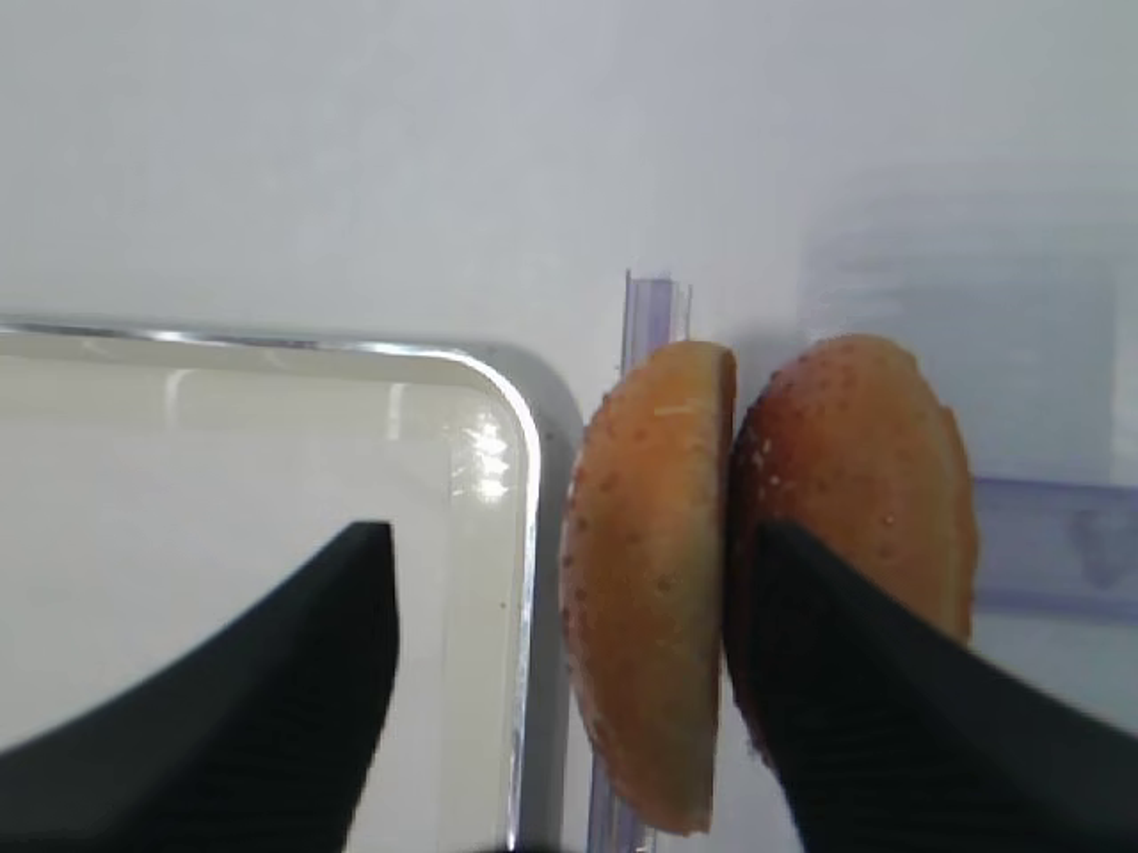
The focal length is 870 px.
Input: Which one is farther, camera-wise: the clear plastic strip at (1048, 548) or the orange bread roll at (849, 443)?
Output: the clear plastic strip
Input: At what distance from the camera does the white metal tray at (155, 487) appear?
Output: 268 mm
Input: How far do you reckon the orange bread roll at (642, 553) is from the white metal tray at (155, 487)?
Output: 193 mm
